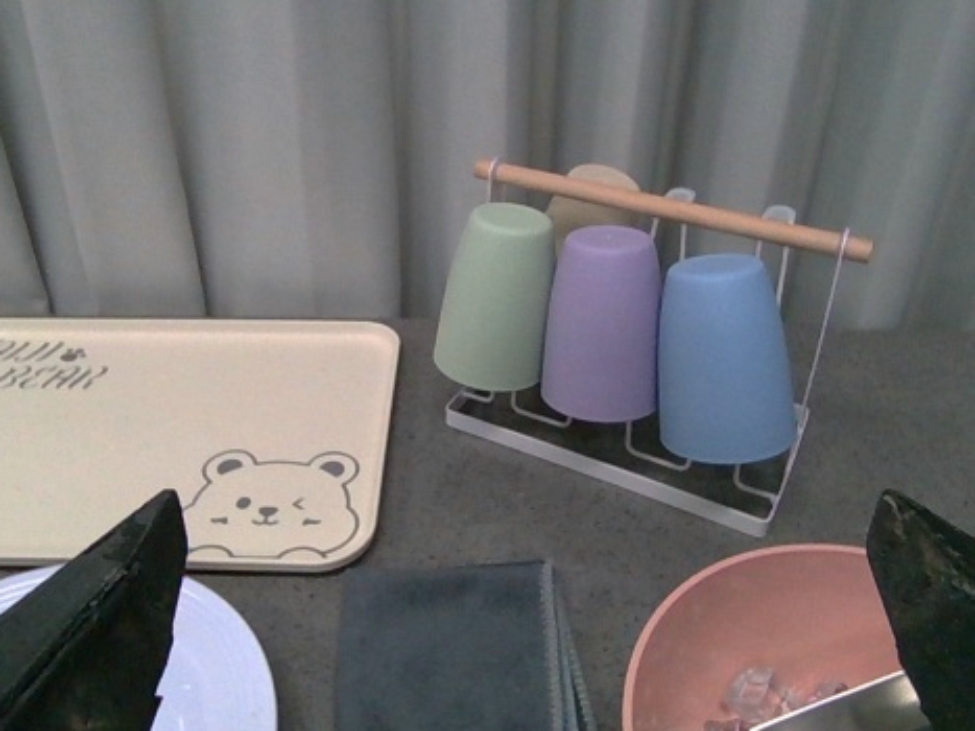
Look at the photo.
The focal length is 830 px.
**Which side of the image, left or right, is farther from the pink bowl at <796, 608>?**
Left.

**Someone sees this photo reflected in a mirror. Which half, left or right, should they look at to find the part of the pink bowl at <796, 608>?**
Left.

